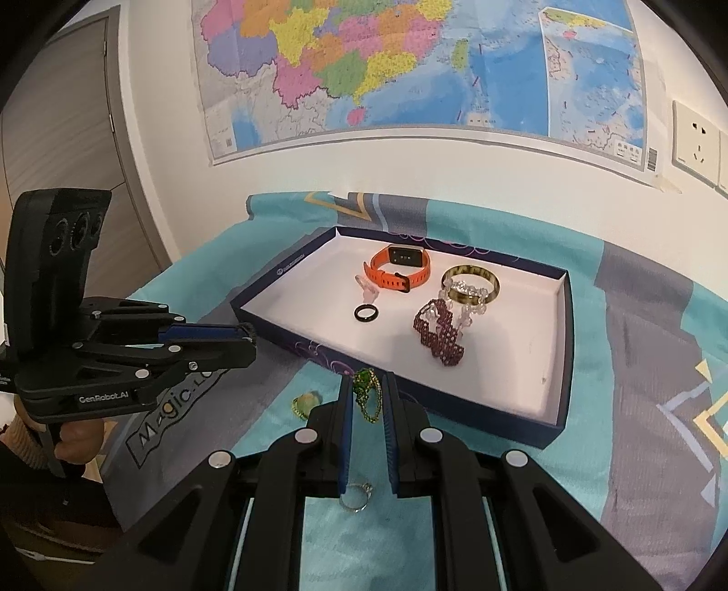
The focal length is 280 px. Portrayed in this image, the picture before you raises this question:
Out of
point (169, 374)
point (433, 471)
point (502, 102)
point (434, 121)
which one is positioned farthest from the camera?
point (434, 121)

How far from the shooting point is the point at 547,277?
246 millimetres

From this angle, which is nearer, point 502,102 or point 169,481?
point 169,481

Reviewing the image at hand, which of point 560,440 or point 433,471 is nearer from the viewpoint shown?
point 433,471

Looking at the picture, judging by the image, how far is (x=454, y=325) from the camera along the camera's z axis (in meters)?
0.236

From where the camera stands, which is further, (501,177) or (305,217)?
(305,217)

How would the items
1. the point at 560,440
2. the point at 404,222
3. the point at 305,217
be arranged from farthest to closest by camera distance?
the point at 305,217 > the point at 404,222 > the point at 560,440

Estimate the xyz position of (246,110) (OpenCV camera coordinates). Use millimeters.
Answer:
(-253, -438, 441)

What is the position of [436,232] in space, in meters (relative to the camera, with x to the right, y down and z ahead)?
(0.102, -0.118, 0.379)

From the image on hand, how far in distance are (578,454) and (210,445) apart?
0.868 ft

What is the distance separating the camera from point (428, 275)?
289 millimetres

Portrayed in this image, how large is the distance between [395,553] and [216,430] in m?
0.158

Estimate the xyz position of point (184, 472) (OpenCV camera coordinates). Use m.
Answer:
(-0.136, 0.119, 0.154)

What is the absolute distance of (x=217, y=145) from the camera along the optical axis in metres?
0.556

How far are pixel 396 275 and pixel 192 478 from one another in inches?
9.71

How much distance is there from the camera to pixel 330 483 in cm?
6.6

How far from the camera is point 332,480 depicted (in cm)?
6.6

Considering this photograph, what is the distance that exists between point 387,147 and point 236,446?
1.356 feet

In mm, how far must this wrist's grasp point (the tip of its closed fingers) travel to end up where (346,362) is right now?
66

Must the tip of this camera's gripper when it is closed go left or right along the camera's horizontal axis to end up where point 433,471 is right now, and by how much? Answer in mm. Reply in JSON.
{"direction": "right", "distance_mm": 18}

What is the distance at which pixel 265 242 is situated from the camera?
438 mm

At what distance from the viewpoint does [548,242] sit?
290 mm

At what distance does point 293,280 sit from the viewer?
31.6 centimetres

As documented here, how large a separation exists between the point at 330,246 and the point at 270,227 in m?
0.206

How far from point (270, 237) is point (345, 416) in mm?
432

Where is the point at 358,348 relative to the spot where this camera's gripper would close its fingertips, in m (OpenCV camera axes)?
(-0.006, -0.008, 0.104)

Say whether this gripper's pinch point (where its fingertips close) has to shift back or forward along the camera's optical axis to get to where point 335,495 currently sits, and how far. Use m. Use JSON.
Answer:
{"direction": "back", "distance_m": 0.063}
